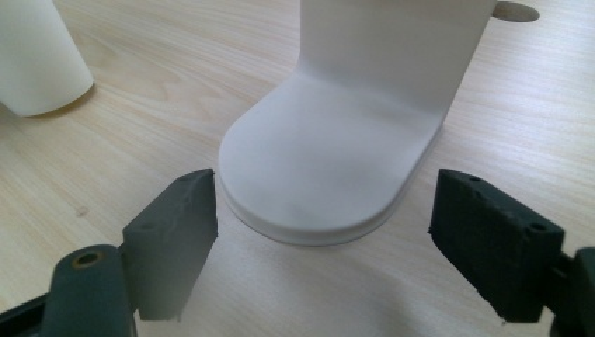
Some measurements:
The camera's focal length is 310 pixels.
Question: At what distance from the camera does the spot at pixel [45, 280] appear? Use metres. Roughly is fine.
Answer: about 0.13 m

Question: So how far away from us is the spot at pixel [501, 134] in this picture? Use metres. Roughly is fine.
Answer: about 0.19 m

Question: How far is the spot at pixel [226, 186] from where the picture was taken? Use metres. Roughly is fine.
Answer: about 0.15 m

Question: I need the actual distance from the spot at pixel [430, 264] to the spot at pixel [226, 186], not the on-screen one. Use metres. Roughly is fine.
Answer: about 0.10 m

